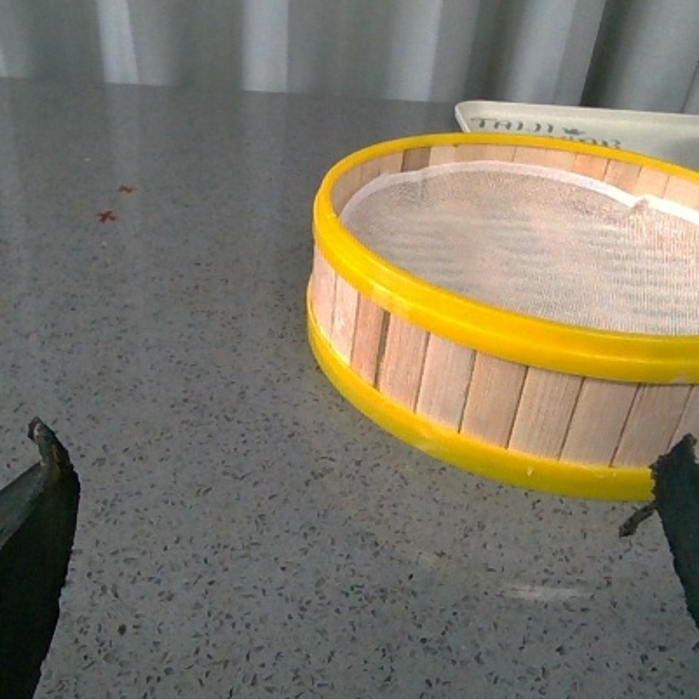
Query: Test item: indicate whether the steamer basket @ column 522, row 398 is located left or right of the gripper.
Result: Pretty sure it's right.
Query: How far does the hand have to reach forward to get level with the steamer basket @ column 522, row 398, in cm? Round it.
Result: 12 cm ahead.
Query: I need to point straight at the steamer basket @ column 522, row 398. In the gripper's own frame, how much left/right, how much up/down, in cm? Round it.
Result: Move the gripper 7 cm right and 7 cm down.
